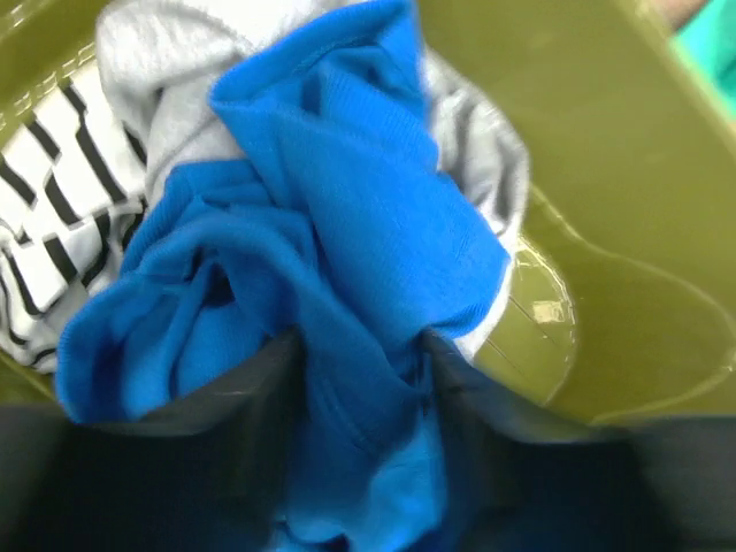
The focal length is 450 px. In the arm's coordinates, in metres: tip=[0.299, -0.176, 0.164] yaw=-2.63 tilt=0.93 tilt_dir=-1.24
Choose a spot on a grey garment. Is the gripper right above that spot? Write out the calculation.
Grey garment: at (165, 51)
Going straight down, the gripper lands at: (363, 338)
Error right in the picture ≈ -0.066 m
Error up in the picture ≈ 0.093 m
Picture right, in the arm's axes = (cos(yaw), sin(yaw)) = (cos(-2.63), sin(-2.63)) = (-0.872, -0.490)
Picture up, in the arm's axes = (-sin(yaw), cos(yaw)) = (0.490, -0.872)
Move = error right · picture right + error up · picture up = -0.066 · (-0.872, -0.490) + 0.093 · (0.490, -0.872) = (0.103, -0.049) m
Target = tip + move = (0.299, -0.176) + (0.103, -0.049) = (0.402, -0.225) m
Length of the move = √(0.103² + (-0.049)²) = 0.114 m
Lined up (within 0.02 m)? 0.114 ≥ 0.02, so no
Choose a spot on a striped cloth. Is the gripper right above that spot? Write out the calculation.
Striped cloth: at (73, 167)
Going straight down, the gripper lands at: (363, 338)
Error right in the picture ≈ -0.102 m
Error up in the picture ≈ 0.060 m
Picture right, in the arm's axes = (cos(yaw), sin(yaw)) = (cos(-2.63), sin(-2.63)) = (-0.872, -0.490)
Picture up, in the arm's axes = (-sin(yaw), cos(yaw)) = (0.490, -0.872)
Move = error right · picture right + error up · picture up = -0.102 · (-0.872, -0.490) + 0.060 · (0.490, -0.872) = (0.118, -0.002) m
Target = tip + move = (0.299, -0.176) + (0.118, -0.002) = (0.417, -0.178) m
Length of the move = √(0.118² + (-0.002)²) = 0.118 m
Lined up (within 0.02 m)? 0.118 ≥ 0.02, so no
